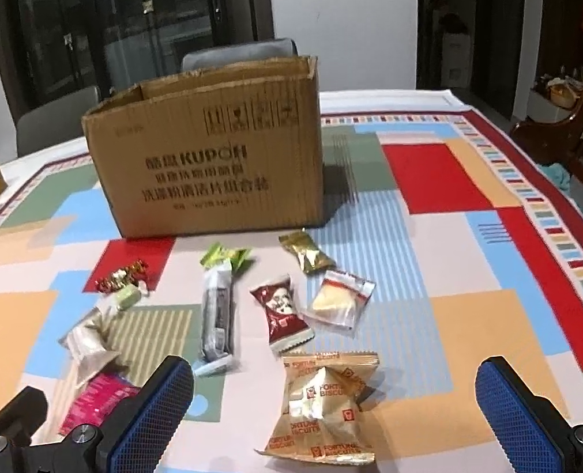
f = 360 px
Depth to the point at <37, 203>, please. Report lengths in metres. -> 0.541 metres
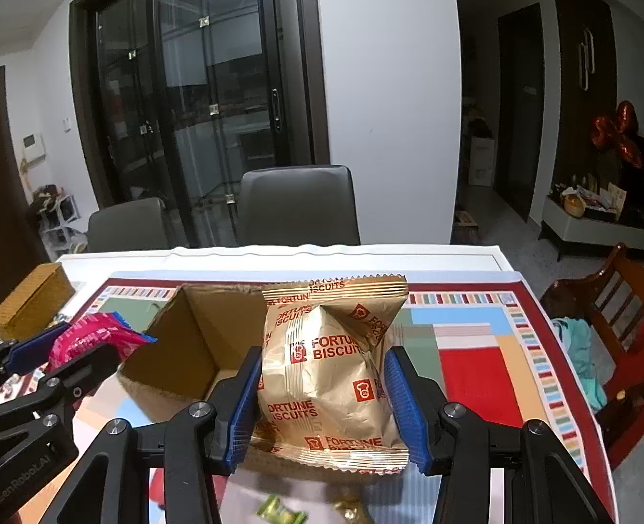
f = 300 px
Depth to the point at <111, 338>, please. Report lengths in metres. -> 0.127 metres
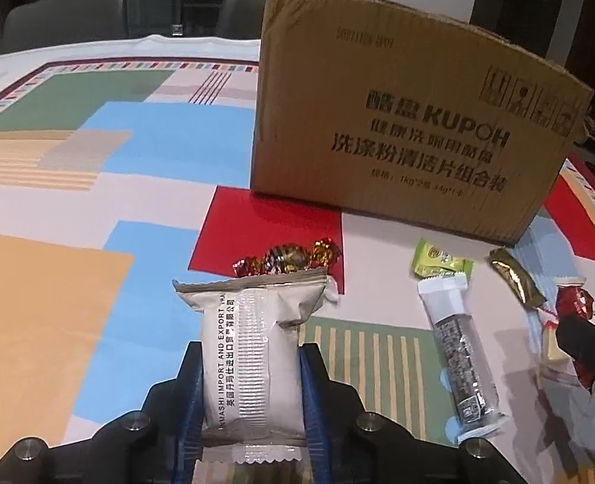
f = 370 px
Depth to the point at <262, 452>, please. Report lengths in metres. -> 0.095 metres
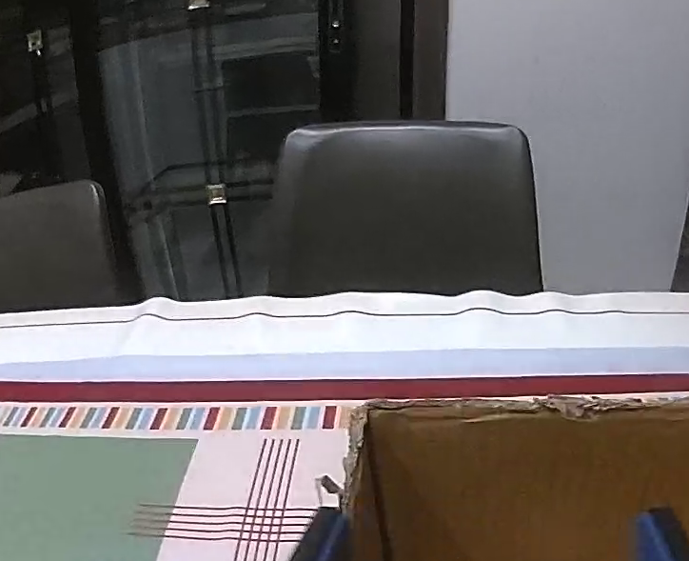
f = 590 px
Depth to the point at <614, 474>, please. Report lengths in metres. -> 0.221 metres
